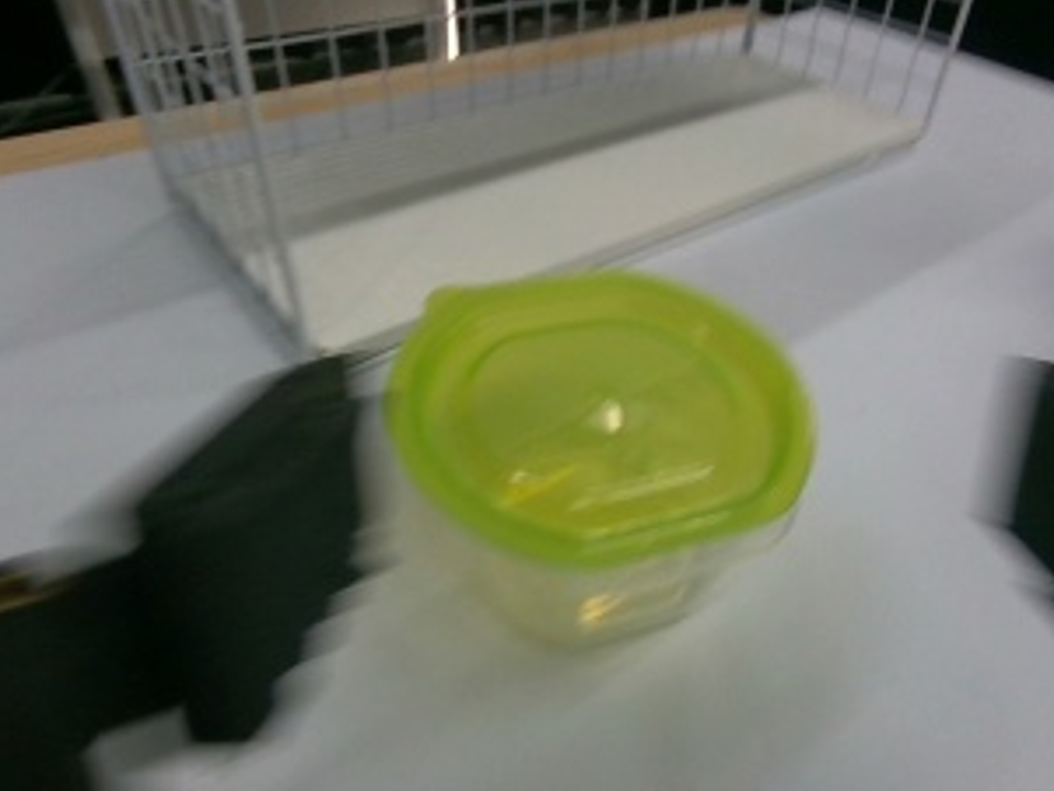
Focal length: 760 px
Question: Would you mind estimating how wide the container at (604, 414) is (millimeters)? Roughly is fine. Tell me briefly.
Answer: Somewhere near 97 millimetres.

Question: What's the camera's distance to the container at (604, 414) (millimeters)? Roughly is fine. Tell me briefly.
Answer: Its depth is about 191 millimetres.

